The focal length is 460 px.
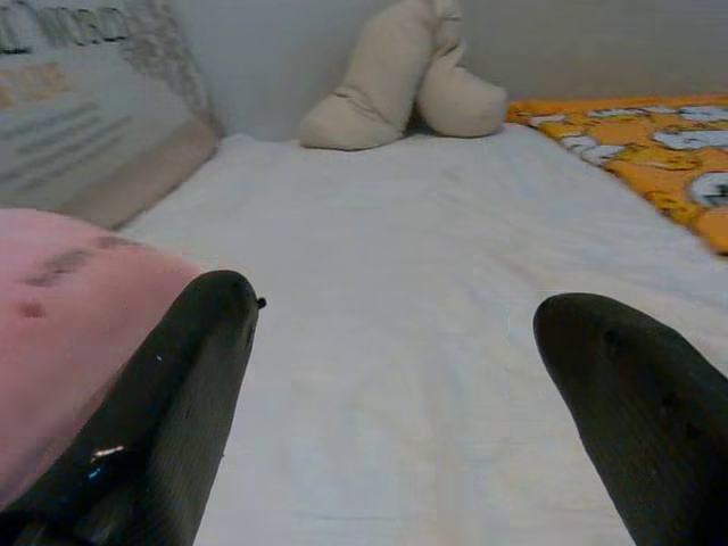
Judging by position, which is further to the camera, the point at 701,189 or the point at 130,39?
the point at 130,39

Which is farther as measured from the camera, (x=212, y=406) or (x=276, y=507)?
(x=276, y=507)

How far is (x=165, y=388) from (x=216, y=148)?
112.3cm

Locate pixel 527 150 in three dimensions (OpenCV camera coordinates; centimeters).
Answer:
(31.8, -23.2, 89.1)

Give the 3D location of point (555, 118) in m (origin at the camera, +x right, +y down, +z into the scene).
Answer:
(0.452, -0.356, 1.078)

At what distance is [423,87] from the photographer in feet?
3.381

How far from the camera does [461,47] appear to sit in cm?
101.9

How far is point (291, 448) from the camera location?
307 mm

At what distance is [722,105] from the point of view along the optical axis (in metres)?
1.093

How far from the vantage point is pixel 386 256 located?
558 mm

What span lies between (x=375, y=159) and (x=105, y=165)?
0.468 m

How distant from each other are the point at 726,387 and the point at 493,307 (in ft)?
1.282

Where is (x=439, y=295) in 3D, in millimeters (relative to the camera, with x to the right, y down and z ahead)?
(78, 25, 472)

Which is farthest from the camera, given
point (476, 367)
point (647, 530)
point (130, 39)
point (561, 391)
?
point (130, 39)

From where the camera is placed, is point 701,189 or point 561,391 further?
point 701,189

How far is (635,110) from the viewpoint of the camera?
108.3 centimetres

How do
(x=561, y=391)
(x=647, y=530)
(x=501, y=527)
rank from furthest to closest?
(x=501, y=527) → (x=561, y=391) → (x=647, y=530)

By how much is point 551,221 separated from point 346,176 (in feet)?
1.224

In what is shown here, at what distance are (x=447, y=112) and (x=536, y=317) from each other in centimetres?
99.5

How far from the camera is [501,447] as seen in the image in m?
0.299

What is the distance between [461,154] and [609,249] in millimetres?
433

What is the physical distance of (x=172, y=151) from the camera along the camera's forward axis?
0.913m

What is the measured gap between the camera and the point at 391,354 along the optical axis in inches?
15.37
